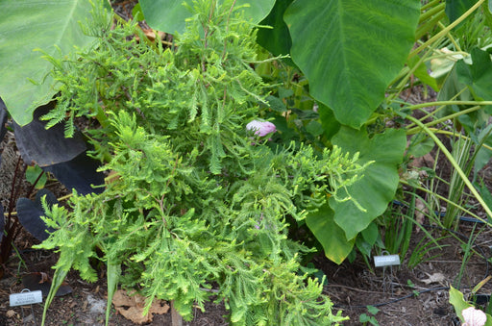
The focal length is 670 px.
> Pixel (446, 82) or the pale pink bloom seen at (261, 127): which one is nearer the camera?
pale pink bloom seen at (261, 127)
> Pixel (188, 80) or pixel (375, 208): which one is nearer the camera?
pixel (188, 80)
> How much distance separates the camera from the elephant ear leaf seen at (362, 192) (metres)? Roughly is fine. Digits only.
1.9
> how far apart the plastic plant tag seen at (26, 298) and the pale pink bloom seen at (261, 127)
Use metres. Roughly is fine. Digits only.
0.8
